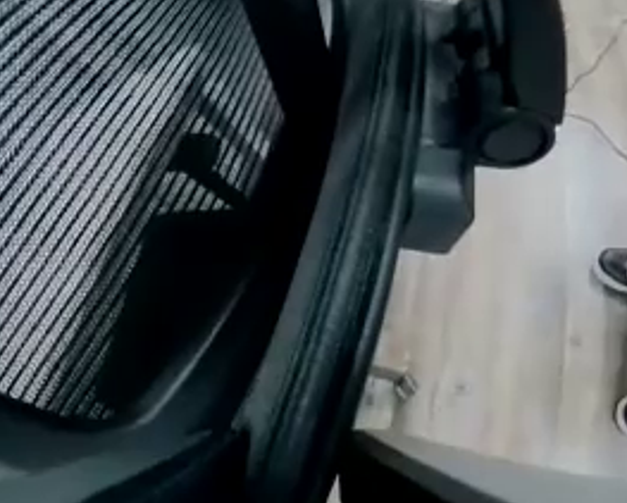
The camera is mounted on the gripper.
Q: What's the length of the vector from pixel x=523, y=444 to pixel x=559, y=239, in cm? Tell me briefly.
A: A string stretched from pixel x=523, y=444 to pixel x=559, y=239 would measure 52.6 centimeters.
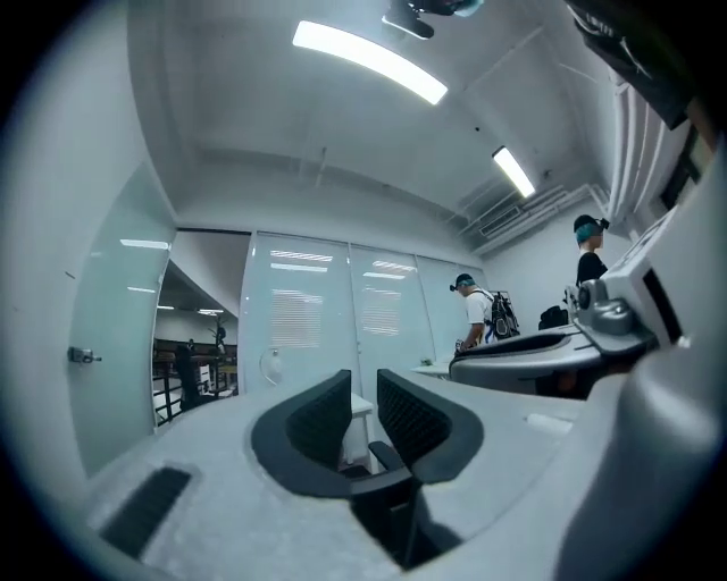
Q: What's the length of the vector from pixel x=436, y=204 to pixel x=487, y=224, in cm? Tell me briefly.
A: A string stretched from pixel x=436, y=204 to pixel x=487, y=224 would measure 103.8 centimeters.
